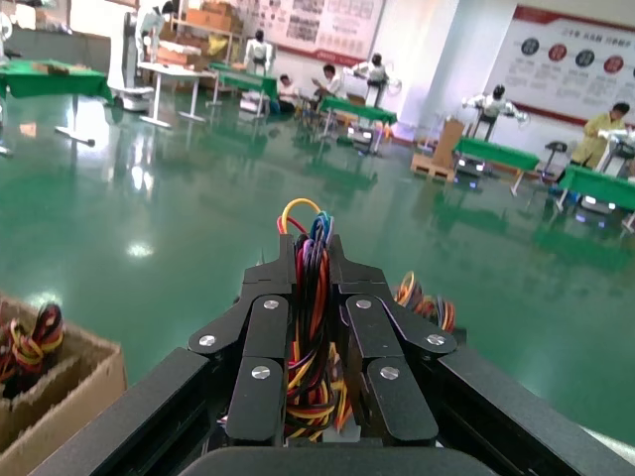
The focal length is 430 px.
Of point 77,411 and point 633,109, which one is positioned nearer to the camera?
point 77,411

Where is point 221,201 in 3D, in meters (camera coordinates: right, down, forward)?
(-0.832, -0.312, 3.693)

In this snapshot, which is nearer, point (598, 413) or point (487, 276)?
point (598, 413)

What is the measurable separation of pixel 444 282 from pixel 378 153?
3828mm

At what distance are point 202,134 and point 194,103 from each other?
1.724m

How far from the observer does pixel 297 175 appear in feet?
16.136

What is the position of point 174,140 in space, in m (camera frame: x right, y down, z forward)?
(-1.693, -1.152, 4.989)

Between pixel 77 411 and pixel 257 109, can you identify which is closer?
pixel 77 411

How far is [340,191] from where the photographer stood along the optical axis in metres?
4.840

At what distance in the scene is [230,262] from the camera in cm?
283.6

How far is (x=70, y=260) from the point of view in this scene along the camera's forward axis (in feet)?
7.852

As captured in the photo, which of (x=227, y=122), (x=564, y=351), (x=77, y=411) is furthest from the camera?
(x=227, y=122)

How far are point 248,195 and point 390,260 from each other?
1.400 metres

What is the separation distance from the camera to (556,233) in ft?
17.040

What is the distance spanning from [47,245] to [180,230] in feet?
2.852

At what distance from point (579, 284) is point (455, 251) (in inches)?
43.22

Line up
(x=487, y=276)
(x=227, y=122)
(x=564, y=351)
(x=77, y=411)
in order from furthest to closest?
(x=227, y=122), (x=487, y=276), (x=564, y=351), (x=77, y=411)

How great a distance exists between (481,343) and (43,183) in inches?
132.95

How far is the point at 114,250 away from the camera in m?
2.612

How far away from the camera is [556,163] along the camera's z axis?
7.717m

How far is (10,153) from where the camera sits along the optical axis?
3538 millimetres

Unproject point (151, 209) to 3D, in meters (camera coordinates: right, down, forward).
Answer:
(-1.275, -0.217, 3.225)

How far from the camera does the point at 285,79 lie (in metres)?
8.429
